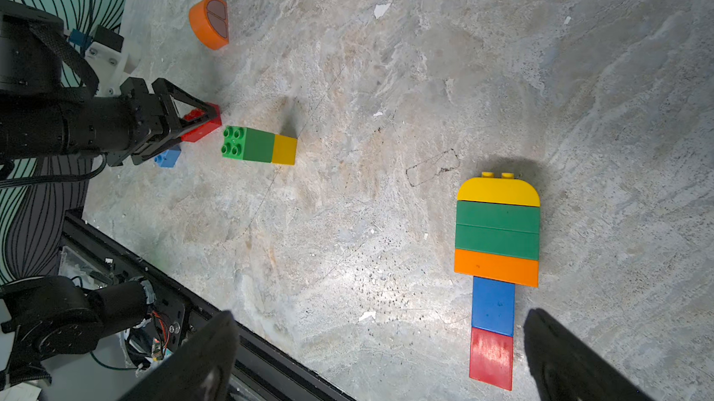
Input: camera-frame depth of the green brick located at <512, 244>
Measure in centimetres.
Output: 23.3 centimetres
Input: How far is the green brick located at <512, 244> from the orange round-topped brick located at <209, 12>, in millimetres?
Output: 468 millimetres
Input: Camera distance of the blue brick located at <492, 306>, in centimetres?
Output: 23.6 centimetres
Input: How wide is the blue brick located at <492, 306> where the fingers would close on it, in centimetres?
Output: 3.2 centimetres
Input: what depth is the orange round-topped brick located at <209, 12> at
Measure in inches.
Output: 16.2 inches
